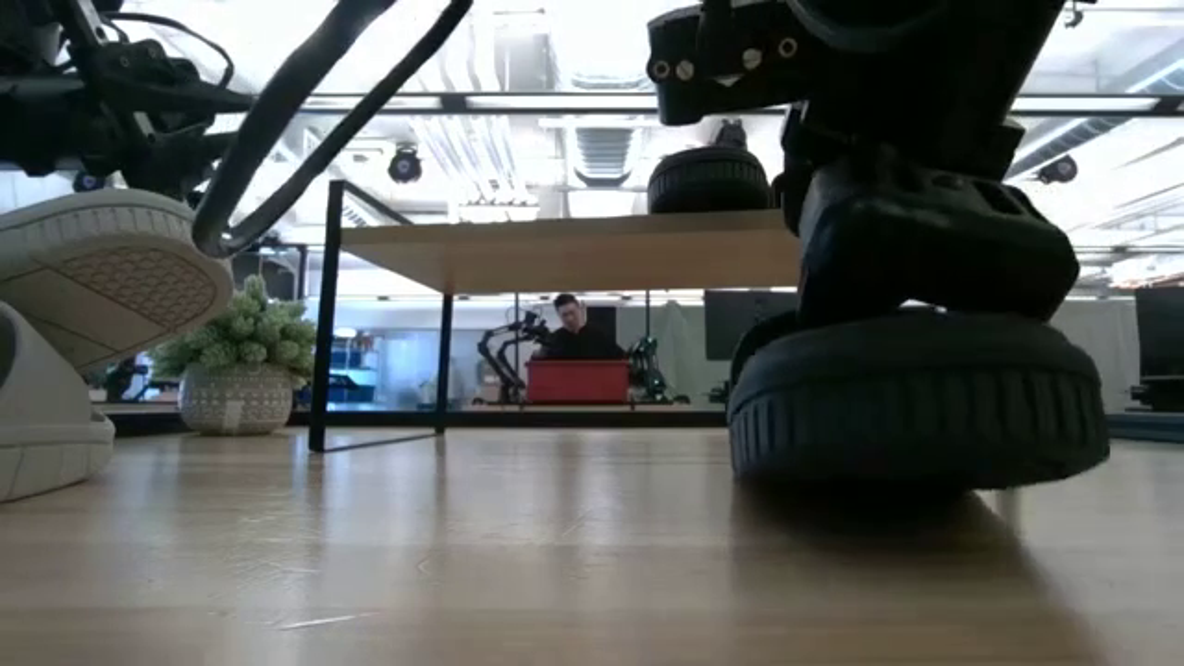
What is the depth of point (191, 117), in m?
0.435
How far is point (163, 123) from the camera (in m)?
0.420
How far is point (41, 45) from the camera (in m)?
0.392
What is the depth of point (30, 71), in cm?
39.6
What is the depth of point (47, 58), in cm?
39.6
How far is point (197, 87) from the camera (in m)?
0.363
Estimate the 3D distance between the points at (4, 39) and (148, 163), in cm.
12.8
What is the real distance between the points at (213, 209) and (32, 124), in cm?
10.5
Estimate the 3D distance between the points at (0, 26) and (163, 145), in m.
0.113
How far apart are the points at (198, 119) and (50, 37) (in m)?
0.091
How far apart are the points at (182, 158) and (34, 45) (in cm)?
13.6
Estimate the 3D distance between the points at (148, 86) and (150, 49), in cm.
3.9
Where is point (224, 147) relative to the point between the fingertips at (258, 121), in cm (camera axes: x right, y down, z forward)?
-2.0, 1.6, -0.1
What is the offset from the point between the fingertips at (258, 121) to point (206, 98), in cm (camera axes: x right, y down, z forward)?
-2.1, -0.7, -1.7
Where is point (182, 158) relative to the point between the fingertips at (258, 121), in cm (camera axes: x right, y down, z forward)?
-4.4, 2.4, -0.4
